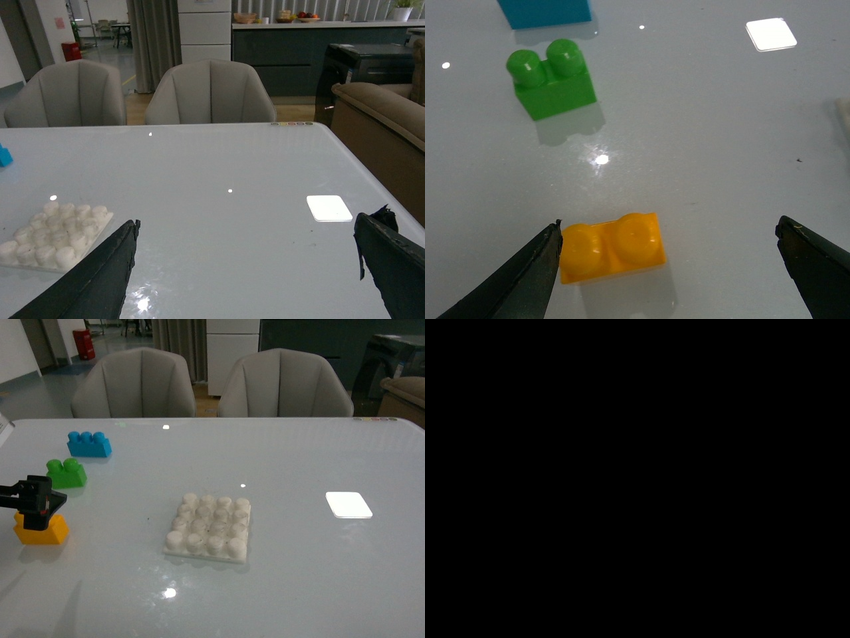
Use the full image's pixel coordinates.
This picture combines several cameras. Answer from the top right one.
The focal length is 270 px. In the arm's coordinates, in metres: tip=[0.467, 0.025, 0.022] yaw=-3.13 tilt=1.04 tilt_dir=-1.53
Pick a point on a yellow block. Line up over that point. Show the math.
Yellow block: at (612, 248)
Where the gripper would land: (655, 246)
Offset right in the picture ≈ -0.023 m
Offset up in the picture ≈ -0.001 m
Picture right, in the arm's axes = (cos(yaw), sin(yaw)) = (cos(-3.13), sin(-3.13)) = (-1.000, -0.012)
Picture up, in the arm's axes = (-sin(yaw), cos(yaw)) = (0.012, -1.000)
Move = offset right × picture right + offset up × picture up = -0.023 × (-1.000, -0.012) + (-0.001) × (0.012, -1.000) = (0.023, 0.001) m
New position = tip + move = (0.467, 0.025) + (0.023, 0.001) = (0.490, 0.026) m
Distance to move = √(0.023² + 0.001²) = 0.023 m
Lined up before the move (within 0.02 m)? 0.023 ≥ 0.02, so no
